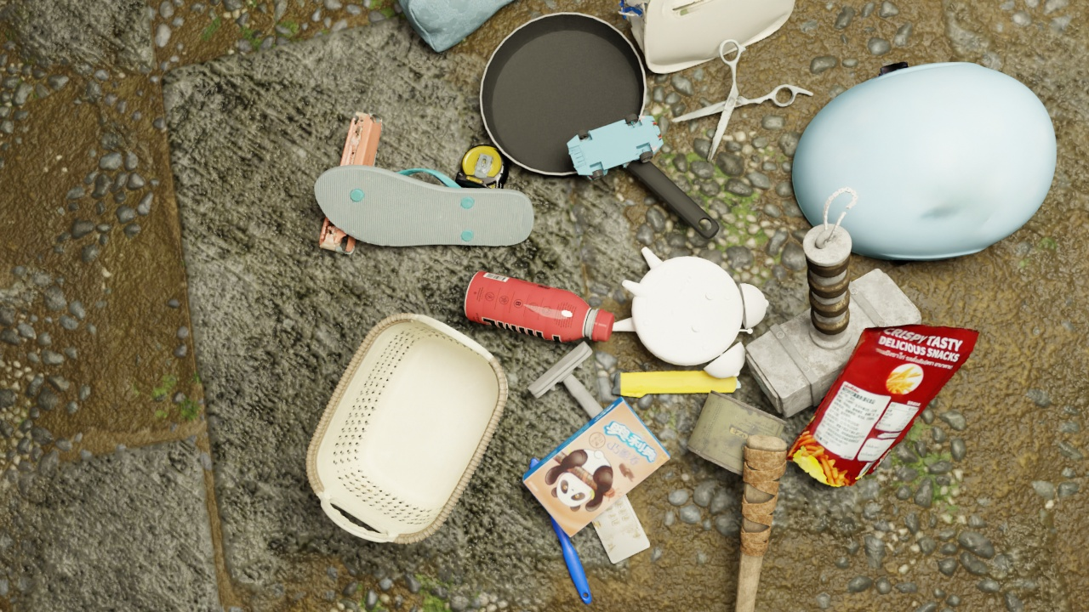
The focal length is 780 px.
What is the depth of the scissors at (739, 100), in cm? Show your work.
Edge pixels: (734, 39), (677, 122)
Actual span across the line of sight ≈ 12.1 cm
Span in pixels = √((734 − 677)² + (122 − 39)²) = 101 px
Distance = focal length × actual span / span in pixels = 780 × 12.1 / 101 = 93.4 cm
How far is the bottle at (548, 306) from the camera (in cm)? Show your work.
Edge pixels: (465, 294), (613, 330)
Actual span across the line of sight ≈ 18.1 cm
Span in pixels = √((613 − 465)² + (330 − 294)²) = 152 px
Distance = focal length × actual span / span in pixels = 780 × 18.1 / 152 = 92.9 cm
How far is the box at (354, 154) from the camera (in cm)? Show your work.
Edge pixels: (366, 113), (334, 251)
Actual span across the line of sight ≈ 18.2 cm
Span in pixels = √((366 − 334)² + (251 − 113)²) = 142 px
Distance = focal length × actual span / span in pixels = 780 × 18.2 / 142 = 100.0 cm
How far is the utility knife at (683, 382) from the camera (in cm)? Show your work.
Edge pixels: (613, 385), (738, 381)
Actual span across the line of sight ≈ 14.9 cm
Span in pixels = √((738 − 613)² + (385 − 381)²) = 125 px
Distance = focal length × actual span / span in pixels = 780 × 14.9 / 125 = 93.0 cm
